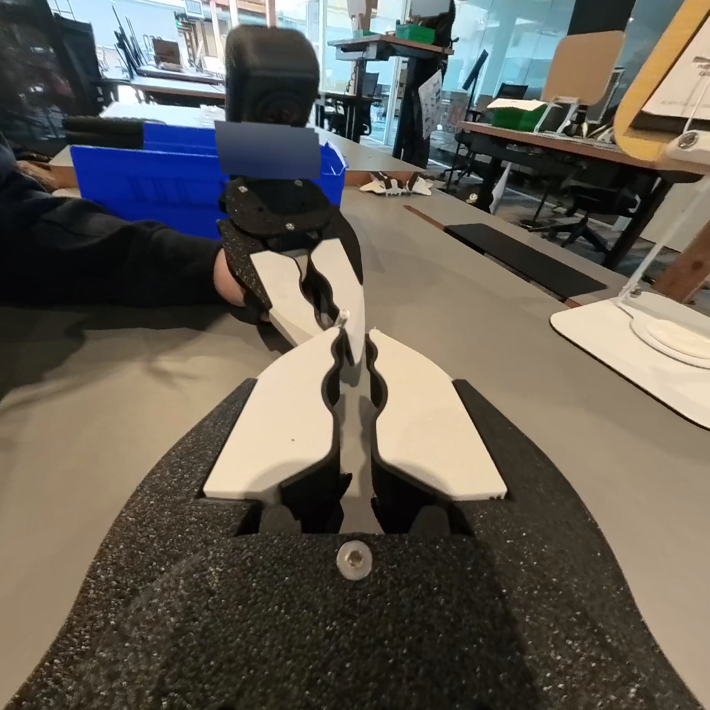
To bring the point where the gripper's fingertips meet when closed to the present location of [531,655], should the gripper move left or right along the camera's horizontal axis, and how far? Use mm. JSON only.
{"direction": "right", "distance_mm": 23}

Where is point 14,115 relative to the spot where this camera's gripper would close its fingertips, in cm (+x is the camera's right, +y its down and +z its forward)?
(-107.6, -74.8, 79.9)

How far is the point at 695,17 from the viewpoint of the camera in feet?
0.821

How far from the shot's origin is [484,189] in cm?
223.9

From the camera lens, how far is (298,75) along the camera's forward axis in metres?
0.144

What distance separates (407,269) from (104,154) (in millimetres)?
348

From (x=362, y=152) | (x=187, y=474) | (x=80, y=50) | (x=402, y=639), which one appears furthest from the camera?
(x=80, y=50)

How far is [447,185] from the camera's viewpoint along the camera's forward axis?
3.798m

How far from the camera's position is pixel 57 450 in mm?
173

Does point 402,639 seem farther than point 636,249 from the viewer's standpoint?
No

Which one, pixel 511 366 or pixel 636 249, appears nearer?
pixel 511 366

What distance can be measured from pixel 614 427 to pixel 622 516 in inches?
2.96

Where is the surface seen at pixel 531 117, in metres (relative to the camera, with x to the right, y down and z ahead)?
(1.029, -1.380, 1.733)

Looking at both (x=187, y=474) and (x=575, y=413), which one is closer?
(x=187, y=474)

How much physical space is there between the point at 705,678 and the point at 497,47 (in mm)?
5800

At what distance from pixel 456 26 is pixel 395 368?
21.092 ft

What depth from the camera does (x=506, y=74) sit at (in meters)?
3.825

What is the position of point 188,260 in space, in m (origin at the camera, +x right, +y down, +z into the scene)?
(-0.146, -0.082, 0.261)

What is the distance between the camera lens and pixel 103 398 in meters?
0.202

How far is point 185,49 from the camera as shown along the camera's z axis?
4.157m

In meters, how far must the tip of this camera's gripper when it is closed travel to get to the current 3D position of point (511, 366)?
0.191

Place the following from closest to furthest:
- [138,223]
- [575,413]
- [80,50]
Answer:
[575,413] < [138,223] < [80,50]

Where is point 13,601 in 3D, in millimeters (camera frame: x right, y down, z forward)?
(-143, 103, 124)

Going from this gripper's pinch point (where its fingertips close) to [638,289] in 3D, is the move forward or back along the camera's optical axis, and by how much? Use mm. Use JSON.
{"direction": "forward", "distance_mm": 209}

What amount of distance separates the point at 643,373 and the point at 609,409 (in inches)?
2.94

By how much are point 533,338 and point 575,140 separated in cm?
188.6

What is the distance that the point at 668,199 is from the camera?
2.704 metres
